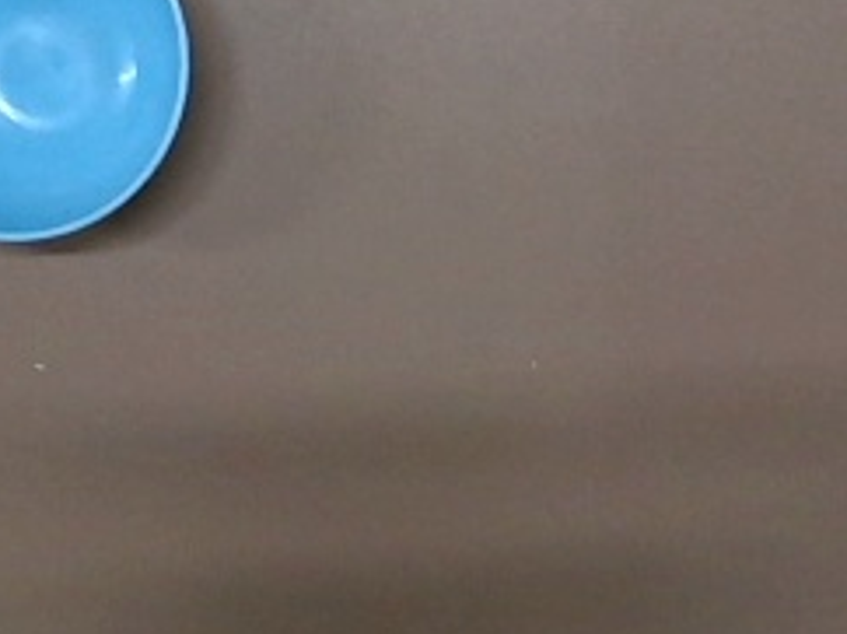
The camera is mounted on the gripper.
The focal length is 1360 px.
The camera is 56 cm above the table.
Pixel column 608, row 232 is 0 cm above the table.
